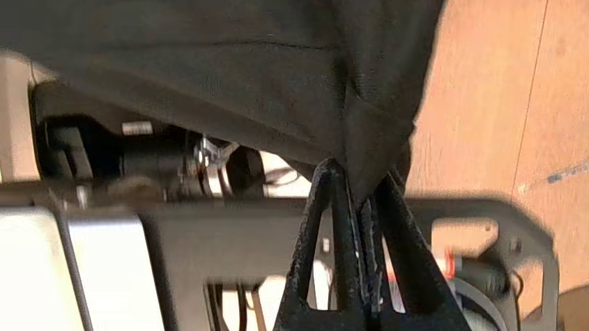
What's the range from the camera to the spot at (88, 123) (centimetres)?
61.6 centimeters
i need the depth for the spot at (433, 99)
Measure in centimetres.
71.2 centimeters
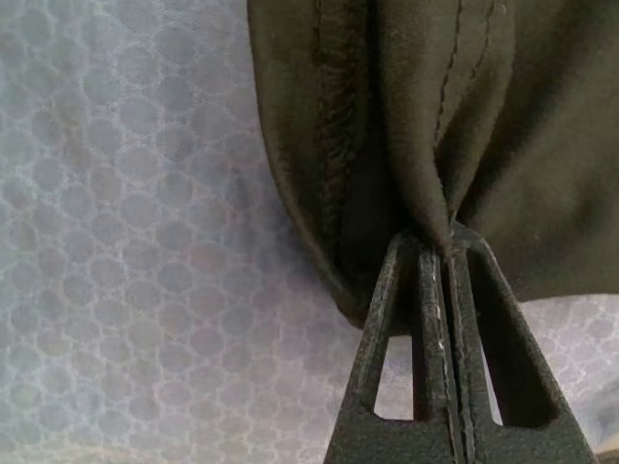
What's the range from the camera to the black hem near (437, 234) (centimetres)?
11.1 centimeters
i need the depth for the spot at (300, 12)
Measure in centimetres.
11.6 centimeters
